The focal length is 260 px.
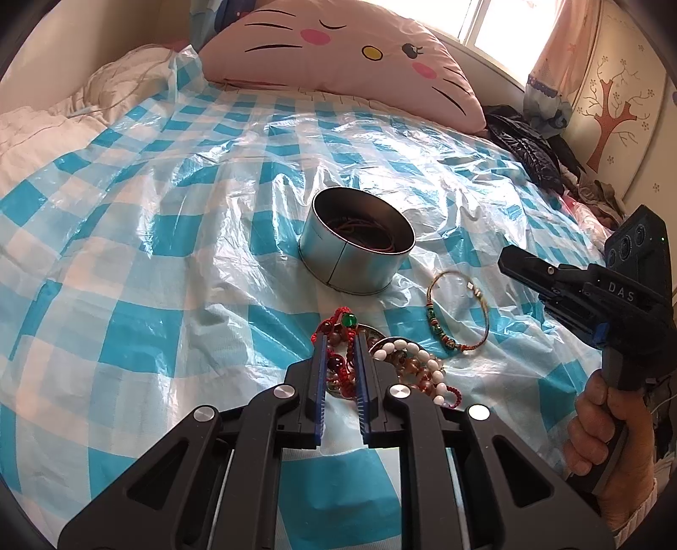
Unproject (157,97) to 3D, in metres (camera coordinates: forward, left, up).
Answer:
(0.369, 0.394, 0.391)

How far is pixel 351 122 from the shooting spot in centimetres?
59.5

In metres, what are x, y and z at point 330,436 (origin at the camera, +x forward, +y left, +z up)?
(0.114, 0.003, -0.082)

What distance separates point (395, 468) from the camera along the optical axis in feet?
0.34

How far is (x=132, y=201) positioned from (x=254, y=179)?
5.79 inches

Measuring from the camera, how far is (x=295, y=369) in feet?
0.31

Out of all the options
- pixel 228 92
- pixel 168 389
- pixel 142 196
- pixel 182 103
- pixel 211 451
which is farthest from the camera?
pixel 228 92

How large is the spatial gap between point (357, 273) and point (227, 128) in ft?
1.39

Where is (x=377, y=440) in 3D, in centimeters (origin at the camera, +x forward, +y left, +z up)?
(6.4, -1.2, -4.7)

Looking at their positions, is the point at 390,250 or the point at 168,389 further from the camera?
the point at 390,250

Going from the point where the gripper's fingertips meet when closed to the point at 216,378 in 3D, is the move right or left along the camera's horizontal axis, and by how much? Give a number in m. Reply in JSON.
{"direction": "left", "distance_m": 0.068}

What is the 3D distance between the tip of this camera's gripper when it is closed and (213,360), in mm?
75

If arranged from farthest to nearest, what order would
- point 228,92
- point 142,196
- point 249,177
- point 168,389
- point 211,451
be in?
point 228,92, point 249,177, point 142,196, point 168,389, point 211,451

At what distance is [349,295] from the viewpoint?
22.2cm

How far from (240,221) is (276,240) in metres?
0.04

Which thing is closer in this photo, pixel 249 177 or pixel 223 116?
pixel 249 177

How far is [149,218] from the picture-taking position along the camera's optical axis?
20.7 cm

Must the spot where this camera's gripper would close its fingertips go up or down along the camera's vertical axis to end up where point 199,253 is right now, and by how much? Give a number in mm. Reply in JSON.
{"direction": "up", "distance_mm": 53}

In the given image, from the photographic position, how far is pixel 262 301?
18.6cm

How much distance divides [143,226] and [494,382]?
341mm

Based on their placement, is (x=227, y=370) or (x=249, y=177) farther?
(x=249, y=177)

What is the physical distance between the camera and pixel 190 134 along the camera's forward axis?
362 millimetres

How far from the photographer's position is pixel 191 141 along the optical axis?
1.122 ft

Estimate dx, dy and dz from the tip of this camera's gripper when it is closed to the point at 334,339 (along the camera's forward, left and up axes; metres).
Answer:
(0.049, 0.001, -0.010)

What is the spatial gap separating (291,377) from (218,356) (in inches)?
2.87

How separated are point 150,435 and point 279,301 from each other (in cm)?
13.3

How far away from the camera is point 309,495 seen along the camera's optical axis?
3.52 inches
